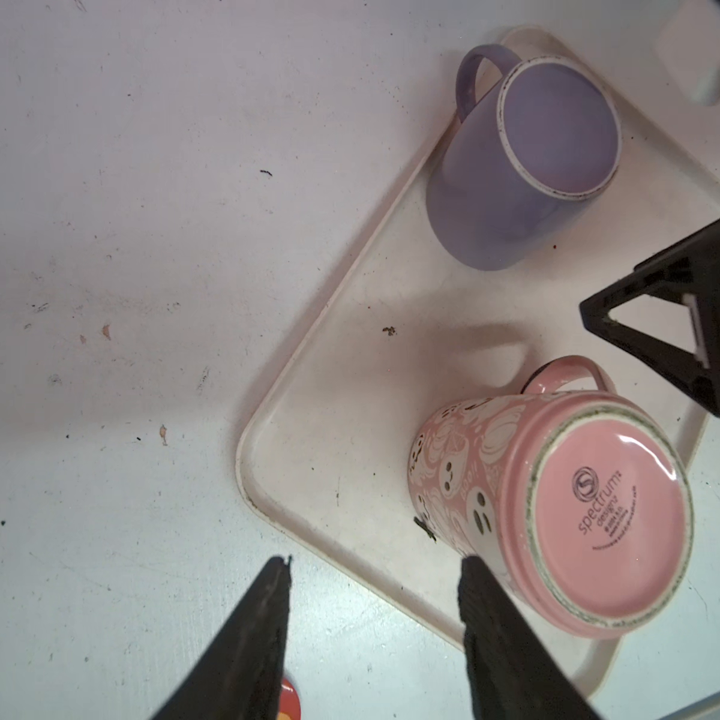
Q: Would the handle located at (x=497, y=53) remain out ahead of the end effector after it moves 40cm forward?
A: No.
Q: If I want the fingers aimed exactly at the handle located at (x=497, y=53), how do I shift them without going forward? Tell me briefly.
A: Needs 7.4cm right and 12.8cm up to point at the handle located at (x=497, y=53).
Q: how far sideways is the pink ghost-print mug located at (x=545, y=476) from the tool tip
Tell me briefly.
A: From here, 6.0cm right.
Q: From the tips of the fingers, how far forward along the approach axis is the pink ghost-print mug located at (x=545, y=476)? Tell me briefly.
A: That'd be 4.5cm.
